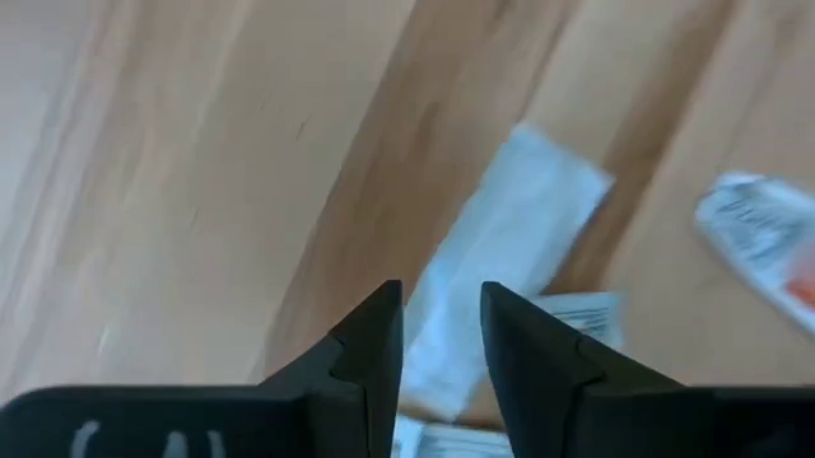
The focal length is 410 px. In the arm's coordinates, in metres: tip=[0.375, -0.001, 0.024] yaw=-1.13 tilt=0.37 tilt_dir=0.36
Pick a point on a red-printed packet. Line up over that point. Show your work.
Red-printed packet: at (764, 229)
Going straight down, the gripper lands at: (442, 296)
Gap right in the picture ≈ 0.098 m
Gap up in the picture ≈ 0.020 m
Picture right, in the arm's axes = (cos(yaw), sin(yaw)) = (cos(-1.13), sin(-1.13)) = (0.427, -0.904)
Picture up, in the arm's axes = (-sin(yaw), cos(yaw)) = (0.904, 0.427)
Move = gap right * picture right + gap up * picture up = 0.098 * (0.427, -0.904) + 0.020 * (0.904, 0.427) = (0.060, -0.080) m
New position = tip + move = (0.375, -0.001) + (0.060, -0.080) = (0.435, -0.081) m
Distance to move = sqrt(0.060^2 + (-0.080)^2) = 0.100 m
Lined up already (within 0.02 m)? 0.100 >= 0.02, so no
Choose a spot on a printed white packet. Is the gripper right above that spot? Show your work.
Printed white packet: at (580, 316)
Going straight down, the gripper lands at: (442, 296)
Gap right in the picture ≈ 0.041 m
Gap up in the picture ≈ -0.006 m
Picture right, in the arm's axes = (cos(yaw), sin(yaw)) = (cos(-1.13), sin(-1.13)) = (0.427, -0.904)
Picture up, in the arm's axes = (-sin(yaw), cos(yaw)) = (0.904, 0.427)
Move = gap right * picture right + gap up * picture up = 0.041 * (0.427, -0.904) + (-0.006) * (0.904, 0.427) = (0.012, -0.040) m
New position = tip + move = (0.375, -0.001) + (0.012, -0.040) = (0.387, -0.041) m
Distance to move = sqrt(0.012^2 + (-0.040)^2) = 0.042 m
Lined up (within 0.02 m)? 0.042 >= 0.02, so no
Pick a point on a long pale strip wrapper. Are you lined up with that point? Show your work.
Long pale strip wrapper: at (502, 248)
Going straight down, the gripper lands at: (442, 296)
Gap right in the picture ≈ 0.018 m
Gap up in the picture ≈ 0.015 m
Picture right, in the arm's axes = (cos(yaw), sin(yaw)) = (cos(-1.13), sin(-1.13)) = (0.427, -0.904)
Picture up, in the arm's axes = (-sin(yaw), cos(yaw)) = (0.904, 0.427)
Move = gap right * picture right + gap up * picture up = 0.018 * (0.427, -0.904) + 0.015 * (0.904, 0.427) = (0.021, -0.010) m
New position = tip + move = (0.375, -0.001) + (0.021, -0.010) = (0.396, -0.011) m
Distance to move = sqrt(0.021^2 + (-0.010)^2) = 0.023 m
Lined up (within 0.02 m)? 0.023 >= 0.02, so no
